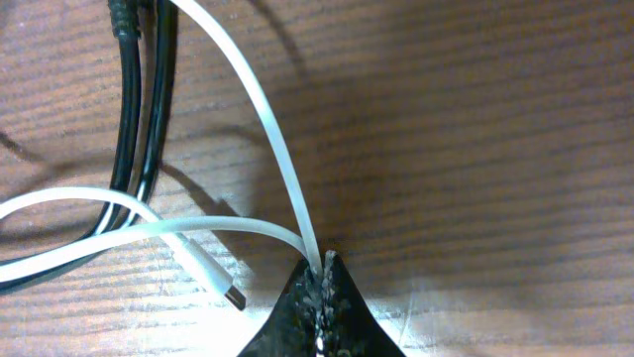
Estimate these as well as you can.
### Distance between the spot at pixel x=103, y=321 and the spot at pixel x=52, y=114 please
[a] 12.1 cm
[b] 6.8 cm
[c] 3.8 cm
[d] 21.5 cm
[b] 6.8 cm

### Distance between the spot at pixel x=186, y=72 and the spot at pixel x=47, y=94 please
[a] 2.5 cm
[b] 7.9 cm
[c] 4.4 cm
[c] 4.4 cm

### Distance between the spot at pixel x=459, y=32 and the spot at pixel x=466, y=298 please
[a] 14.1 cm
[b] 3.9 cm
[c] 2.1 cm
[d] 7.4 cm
[d] 7.4 cm

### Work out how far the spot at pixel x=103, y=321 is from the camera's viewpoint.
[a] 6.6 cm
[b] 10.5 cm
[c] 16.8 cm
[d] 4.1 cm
[b] 10.5 cm

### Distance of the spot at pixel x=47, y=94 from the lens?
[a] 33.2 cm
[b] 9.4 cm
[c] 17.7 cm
[b] 9.4 cm

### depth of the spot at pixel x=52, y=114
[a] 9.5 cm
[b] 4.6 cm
[a] 9.5 cm

